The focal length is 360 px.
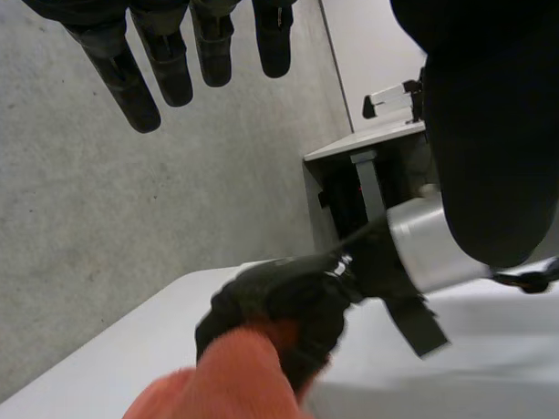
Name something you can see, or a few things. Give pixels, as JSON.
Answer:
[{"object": "towel", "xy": [219, 380]}]

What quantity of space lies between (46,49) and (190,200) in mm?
462

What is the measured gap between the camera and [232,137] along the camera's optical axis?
123.0cm

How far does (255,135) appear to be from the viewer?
137.2cm

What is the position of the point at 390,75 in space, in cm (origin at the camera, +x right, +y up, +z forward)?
(70.3, 85.1, 224.6)

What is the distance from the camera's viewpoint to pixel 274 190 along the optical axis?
1.438 m

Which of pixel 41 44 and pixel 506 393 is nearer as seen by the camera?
pixel 506 393

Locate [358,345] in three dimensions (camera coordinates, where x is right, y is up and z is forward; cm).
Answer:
(9.2, -15.8, 41.1)

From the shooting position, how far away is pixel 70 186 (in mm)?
698

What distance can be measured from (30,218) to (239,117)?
806mm

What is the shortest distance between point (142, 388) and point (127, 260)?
38.4 cm

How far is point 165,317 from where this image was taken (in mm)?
672

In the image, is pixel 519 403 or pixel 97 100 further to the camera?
pixel 97 100

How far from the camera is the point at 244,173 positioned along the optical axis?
1.265 metres

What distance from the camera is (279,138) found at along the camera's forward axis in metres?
1.553

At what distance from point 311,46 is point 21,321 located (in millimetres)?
2035

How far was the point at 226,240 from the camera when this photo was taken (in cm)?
111.3

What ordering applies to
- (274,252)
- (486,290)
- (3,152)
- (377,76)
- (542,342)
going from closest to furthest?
1. (542,342)
2. (486,290)
3. (3,152)
4. (274,252)
5. (377,76)
